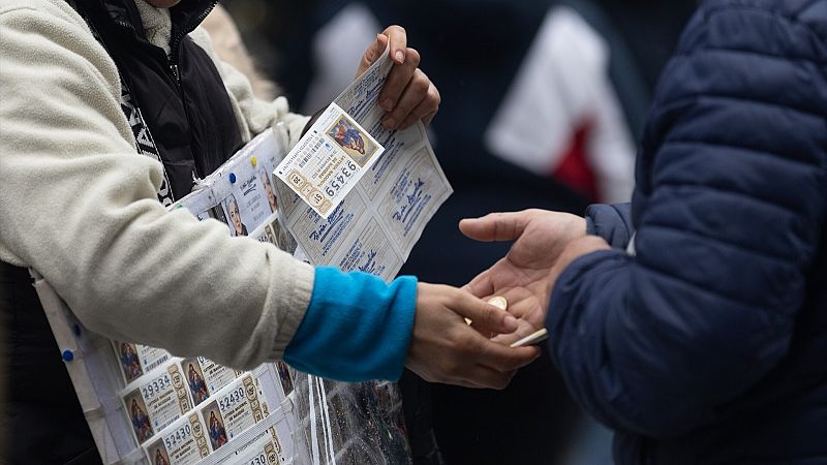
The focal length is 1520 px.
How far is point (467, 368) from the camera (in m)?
1.831
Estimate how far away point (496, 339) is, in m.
1.849
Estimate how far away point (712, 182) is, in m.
1.456
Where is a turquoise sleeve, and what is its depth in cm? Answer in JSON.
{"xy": [355, 327], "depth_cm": 177.8}
